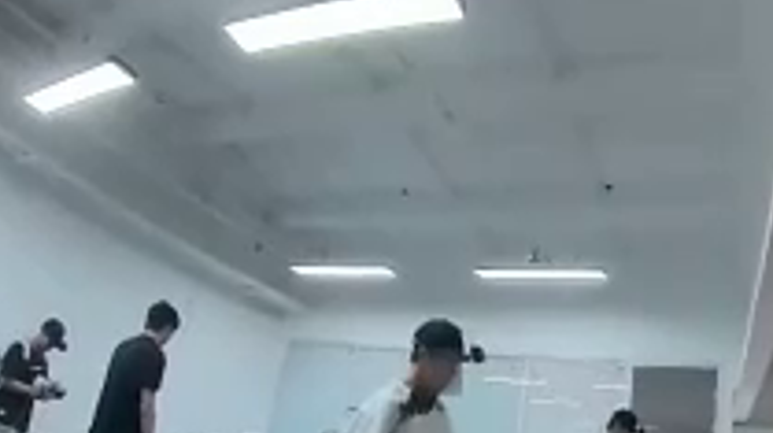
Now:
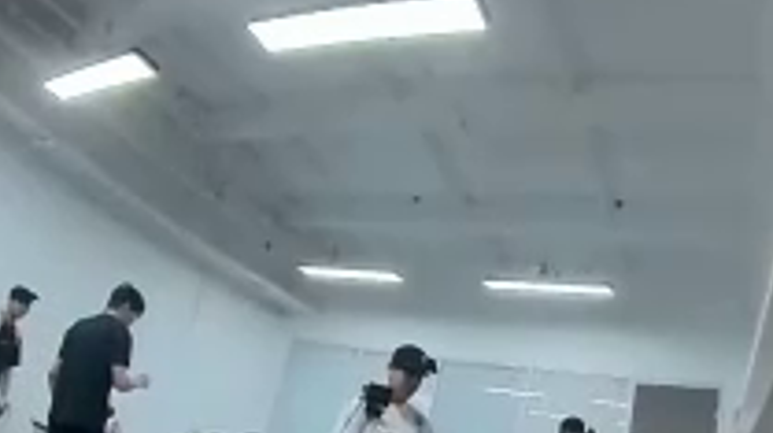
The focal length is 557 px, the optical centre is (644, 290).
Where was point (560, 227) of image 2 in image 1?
[550, 214]
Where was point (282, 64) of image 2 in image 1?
[261, 64]
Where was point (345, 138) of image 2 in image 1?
[330, 135]
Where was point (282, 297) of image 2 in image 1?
[276, 298]
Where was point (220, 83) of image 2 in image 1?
[199, 86]
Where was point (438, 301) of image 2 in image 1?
[431, 293]
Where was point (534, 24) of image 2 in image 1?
[512, 10]
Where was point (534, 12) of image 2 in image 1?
out of view
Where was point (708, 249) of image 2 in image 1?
[699, 229]
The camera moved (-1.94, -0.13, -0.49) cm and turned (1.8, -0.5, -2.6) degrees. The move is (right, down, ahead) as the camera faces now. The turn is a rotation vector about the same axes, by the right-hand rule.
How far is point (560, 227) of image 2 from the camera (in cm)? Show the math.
Match in image 1: (550, 214)
Lens distortion: small
With the camera's turn undone = (550, 214) rotated by (-1.8, 0.5, 2.6) degrees = (558, 228)
Parallax in x = 558 - 560 = -2 px, too small to triangulate
Depth ~ 556.5 cm
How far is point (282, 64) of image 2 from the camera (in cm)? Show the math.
Match in image 1: (261, 64)
Lens distortion: too large to triangulate
Depth ~ 363.6 cm
